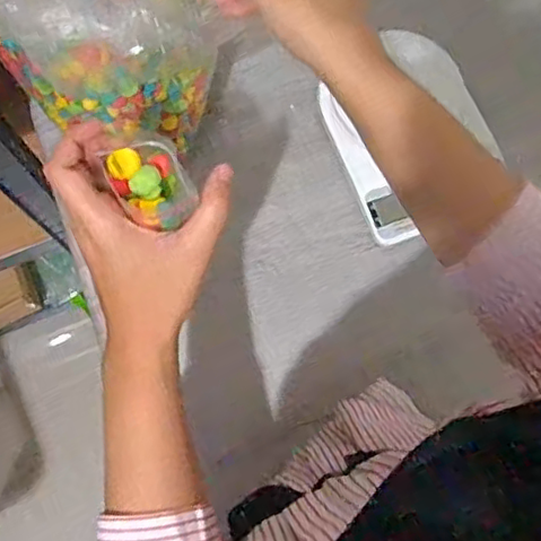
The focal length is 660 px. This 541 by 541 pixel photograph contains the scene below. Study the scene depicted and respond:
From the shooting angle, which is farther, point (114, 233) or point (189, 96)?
point (189, 96)

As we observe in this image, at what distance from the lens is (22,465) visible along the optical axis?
55.02 inches

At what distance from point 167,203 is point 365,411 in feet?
0.794

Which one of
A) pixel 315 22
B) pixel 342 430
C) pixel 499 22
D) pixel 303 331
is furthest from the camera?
pixel 499 22

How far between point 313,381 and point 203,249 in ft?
0.783

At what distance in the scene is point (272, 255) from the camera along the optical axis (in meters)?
0.576

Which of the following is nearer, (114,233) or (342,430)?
(114,233)

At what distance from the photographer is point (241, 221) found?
1.926 feet

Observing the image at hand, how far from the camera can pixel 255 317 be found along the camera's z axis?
0.561 meters

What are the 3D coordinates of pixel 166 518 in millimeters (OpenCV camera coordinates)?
(-53, 123, 347)

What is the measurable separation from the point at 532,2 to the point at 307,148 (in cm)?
29.0

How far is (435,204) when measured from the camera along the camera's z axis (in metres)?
0.353

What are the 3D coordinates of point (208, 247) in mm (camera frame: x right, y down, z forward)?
(-33, -13, 345)

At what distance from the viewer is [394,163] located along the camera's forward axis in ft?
1.134

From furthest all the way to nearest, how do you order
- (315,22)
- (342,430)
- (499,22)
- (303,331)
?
(499,22), (303,331), (342,430), (315,22)

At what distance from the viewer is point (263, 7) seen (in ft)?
1.070

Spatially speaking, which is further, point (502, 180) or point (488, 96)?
point (488, 96)

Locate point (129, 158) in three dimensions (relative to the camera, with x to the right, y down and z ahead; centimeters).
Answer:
(-7.5, -6.0, 33.8)

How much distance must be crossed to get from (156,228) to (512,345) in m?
0.193

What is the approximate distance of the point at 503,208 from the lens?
351 mm

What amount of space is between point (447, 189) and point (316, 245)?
0.768 ft

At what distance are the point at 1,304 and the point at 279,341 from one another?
0.832 m

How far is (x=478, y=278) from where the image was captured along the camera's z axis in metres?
0.361
